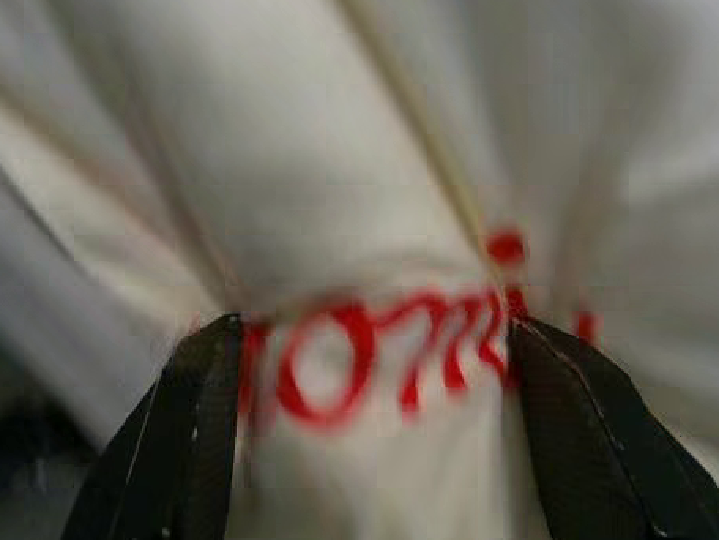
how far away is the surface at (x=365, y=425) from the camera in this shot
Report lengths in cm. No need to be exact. 10
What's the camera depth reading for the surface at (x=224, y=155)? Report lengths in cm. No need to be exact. 9
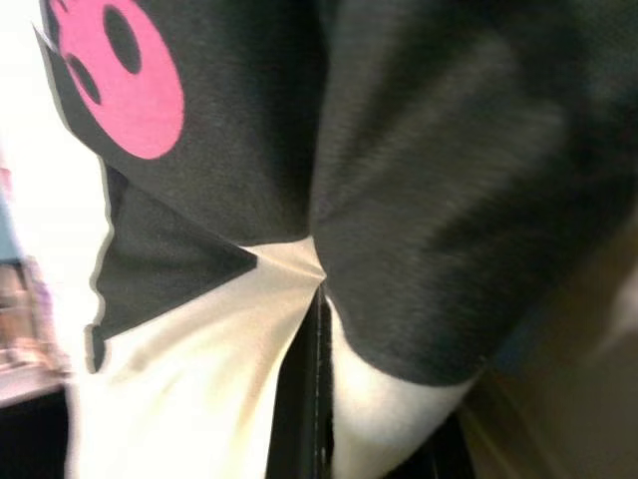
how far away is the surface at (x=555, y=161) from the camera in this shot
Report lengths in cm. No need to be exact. 7
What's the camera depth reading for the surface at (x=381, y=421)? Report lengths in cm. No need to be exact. 6
